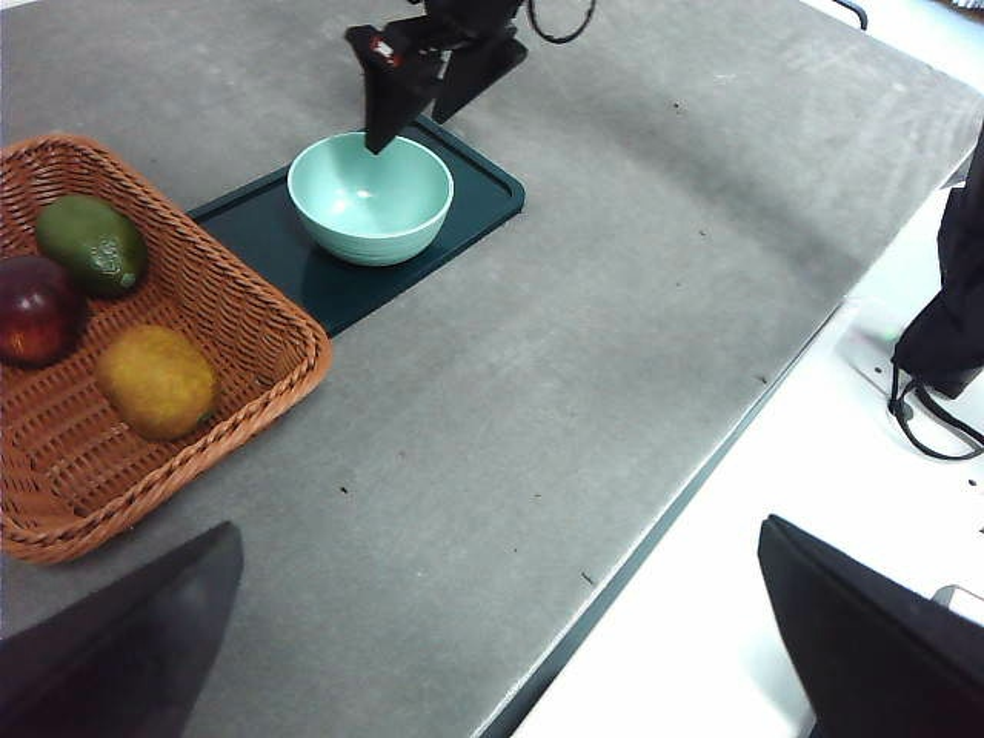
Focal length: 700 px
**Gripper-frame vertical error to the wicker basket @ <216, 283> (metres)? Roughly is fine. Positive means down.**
0.04

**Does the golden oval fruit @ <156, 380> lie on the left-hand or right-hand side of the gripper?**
left

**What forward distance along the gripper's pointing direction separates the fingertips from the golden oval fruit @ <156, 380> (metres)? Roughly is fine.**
0.27

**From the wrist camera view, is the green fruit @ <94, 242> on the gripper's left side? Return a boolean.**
True

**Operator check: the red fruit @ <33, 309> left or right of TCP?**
left

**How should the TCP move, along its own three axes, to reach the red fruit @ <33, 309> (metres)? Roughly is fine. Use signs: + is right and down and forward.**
[-0.28, 0.04, 0.29]

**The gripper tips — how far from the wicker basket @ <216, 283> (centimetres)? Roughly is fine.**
39

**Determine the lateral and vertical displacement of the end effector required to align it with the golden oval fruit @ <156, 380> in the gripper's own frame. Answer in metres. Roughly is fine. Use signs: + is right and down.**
[-0.20, 0.07]

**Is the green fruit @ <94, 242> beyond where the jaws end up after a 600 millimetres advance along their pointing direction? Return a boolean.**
False

